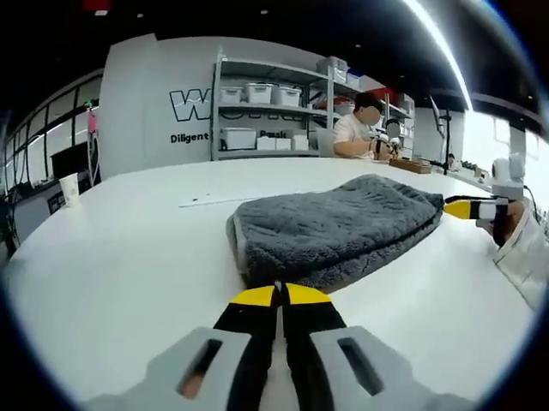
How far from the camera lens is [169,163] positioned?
2.154 m

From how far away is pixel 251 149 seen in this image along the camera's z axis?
217.9 cm

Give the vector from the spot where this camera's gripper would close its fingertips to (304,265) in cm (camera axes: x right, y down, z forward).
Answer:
(2.2, -0.7, 0.1)

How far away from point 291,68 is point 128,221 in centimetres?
242.3

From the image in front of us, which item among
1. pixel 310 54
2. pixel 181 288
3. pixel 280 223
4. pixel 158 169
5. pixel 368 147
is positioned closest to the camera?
pixel 181 288

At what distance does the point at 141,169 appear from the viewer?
1936 millimetres

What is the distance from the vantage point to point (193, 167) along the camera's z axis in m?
0.690

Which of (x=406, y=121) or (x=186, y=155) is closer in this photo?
(x=186, y=155)

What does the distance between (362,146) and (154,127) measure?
246.5 cm

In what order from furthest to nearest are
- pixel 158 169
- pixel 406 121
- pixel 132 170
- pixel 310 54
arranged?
pixel 406 121, pixel 310 54, pixel 132 170, pixel 158 169

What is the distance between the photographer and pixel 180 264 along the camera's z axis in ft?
0.487

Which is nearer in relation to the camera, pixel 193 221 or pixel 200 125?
pixel 193 221

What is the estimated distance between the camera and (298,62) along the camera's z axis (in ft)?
7.762

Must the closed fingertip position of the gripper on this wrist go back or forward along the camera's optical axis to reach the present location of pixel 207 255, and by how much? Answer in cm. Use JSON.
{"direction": "forward", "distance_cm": 4.2}

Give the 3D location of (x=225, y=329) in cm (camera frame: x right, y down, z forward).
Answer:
(-2.3, 5.5, 6.4)

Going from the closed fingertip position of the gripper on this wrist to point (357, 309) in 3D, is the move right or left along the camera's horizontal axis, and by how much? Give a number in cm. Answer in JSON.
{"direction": "right", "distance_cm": 6.0}

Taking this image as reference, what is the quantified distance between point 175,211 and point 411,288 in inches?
12.91

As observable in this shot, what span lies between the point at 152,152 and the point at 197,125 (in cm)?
74.6

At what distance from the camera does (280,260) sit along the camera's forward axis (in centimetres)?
12.1

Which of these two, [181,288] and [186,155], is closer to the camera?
[181,288]

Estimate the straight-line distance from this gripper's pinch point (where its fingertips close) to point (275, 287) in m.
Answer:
0.016

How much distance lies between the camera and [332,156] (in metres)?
1.553

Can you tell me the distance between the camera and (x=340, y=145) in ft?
4.115

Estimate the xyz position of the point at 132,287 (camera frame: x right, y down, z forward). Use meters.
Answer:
(-0.126, 0.071, 0.107)

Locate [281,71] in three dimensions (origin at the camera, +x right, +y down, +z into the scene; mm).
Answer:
(52, -1777, 1923)

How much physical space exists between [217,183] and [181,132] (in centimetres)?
225.1

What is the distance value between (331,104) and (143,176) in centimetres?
242.1
